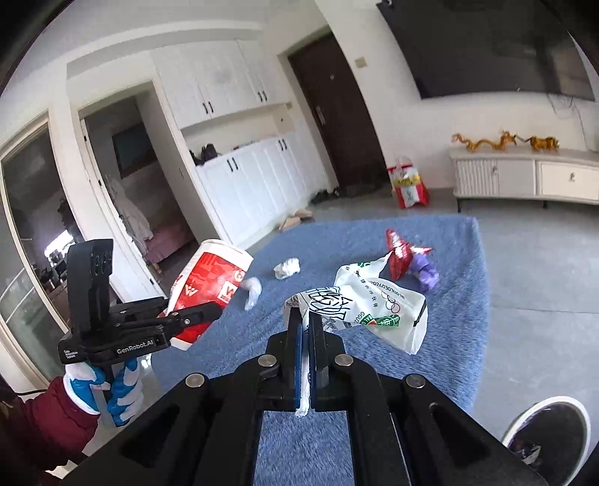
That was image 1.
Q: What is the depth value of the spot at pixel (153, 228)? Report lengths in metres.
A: It's about 3.21 metres away.
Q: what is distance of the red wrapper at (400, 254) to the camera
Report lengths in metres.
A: Approximately 0.36 metres.
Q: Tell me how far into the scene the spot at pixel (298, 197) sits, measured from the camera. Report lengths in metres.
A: 2.67 metres from the camera.
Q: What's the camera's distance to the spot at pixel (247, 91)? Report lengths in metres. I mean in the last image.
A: Close to 2.02 metres.
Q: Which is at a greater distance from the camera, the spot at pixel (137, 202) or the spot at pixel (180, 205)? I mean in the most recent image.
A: The spot at pixel (137, 202), by depth.
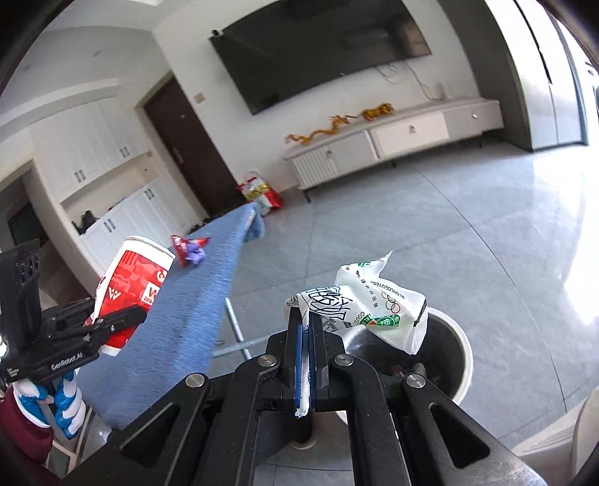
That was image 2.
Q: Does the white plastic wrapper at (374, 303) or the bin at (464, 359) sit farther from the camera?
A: The bin, by depth.
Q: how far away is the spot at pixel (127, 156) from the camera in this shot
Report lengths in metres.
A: I'd estimate 1.96 metres.
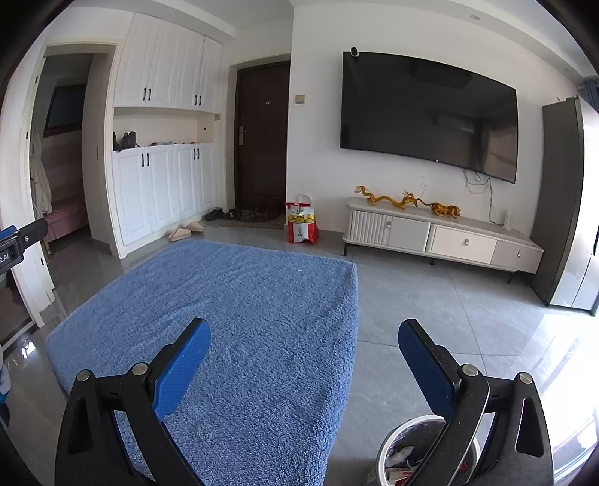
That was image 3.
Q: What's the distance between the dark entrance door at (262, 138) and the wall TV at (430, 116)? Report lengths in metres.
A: It's about 1.93 metres.
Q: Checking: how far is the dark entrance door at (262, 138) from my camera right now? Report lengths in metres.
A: Its depth is about 2.53 metres.
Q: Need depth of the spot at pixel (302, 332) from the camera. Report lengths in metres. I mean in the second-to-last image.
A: Close to 0.11 metres.
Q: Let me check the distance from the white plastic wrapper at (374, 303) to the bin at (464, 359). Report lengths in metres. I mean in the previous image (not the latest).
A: My estimate is 0.28 metres.
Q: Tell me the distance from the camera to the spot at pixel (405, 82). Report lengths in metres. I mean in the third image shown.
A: Somewhere near 1.29 metres.
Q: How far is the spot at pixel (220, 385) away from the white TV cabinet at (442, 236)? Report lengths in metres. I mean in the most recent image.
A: roughly 1.65 metres
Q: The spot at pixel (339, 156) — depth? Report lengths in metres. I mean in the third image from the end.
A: 2.70 metres from the camera.
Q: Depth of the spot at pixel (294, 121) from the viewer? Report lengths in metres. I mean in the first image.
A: Approximately 2.53 metres.
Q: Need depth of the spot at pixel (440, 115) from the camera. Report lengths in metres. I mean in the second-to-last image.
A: Looks like 1.19 metres.
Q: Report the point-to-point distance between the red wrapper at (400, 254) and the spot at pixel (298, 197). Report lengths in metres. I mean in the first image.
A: Around 2.42 metres, point to point.
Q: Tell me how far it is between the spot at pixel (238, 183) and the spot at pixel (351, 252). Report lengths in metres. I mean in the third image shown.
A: Around 1.87 metres.
